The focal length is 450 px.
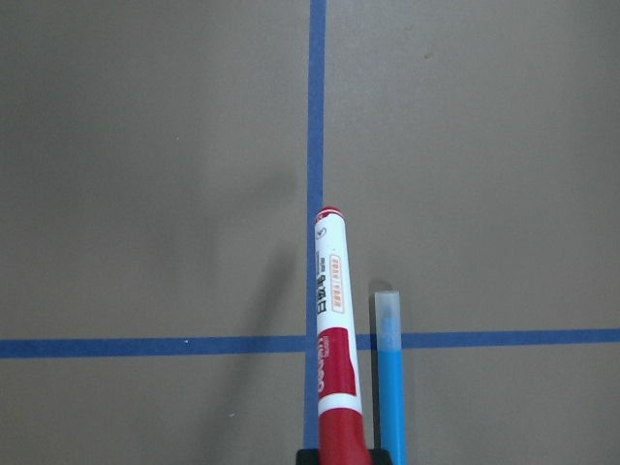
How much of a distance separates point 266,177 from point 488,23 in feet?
0.618

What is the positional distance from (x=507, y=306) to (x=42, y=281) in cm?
28.7

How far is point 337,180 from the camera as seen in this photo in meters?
0.281

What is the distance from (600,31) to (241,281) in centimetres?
31.6

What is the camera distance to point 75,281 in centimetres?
24.5

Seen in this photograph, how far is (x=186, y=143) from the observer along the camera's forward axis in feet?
0.853

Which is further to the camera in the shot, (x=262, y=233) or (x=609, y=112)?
(x=609, y=112)

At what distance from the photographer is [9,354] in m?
0.237

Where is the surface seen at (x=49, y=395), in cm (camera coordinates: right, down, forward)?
(-14.0, 8.7, 24.1)

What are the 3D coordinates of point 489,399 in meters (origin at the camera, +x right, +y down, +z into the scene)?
(0.121, 0.111, 0.303)

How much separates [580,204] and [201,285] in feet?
0.884

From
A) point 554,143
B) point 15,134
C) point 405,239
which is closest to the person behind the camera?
point 15,134

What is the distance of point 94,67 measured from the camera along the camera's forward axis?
249 millimetres

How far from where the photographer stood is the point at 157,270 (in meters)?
0.255

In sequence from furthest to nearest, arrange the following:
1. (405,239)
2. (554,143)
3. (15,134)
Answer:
(554,143) > (405,239) > (15,134)

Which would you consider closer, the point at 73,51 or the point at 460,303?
the point at 73,51

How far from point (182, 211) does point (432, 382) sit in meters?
0.192

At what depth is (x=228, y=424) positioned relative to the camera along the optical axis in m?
0.262

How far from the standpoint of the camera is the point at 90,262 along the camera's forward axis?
24.7cm

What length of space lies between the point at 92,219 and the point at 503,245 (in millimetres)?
259

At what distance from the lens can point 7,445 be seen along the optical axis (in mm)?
236

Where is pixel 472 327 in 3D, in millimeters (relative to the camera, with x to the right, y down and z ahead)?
(108, 63, 301)
